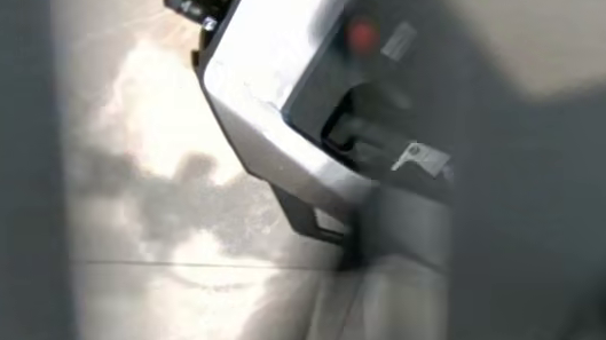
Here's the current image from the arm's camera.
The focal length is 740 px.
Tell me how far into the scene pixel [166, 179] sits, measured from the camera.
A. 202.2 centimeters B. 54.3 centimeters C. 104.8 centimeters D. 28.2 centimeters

C

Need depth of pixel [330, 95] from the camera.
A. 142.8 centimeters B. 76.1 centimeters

B

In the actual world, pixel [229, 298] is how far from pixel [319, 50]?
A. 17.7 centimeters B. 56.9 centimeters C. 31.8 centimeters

B

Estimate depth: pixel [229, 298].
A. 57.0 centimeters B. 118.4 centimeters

B

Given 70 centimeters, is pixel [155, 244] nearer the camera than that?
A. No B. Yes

A

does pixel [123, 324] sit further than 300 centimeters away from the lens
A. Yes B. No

B

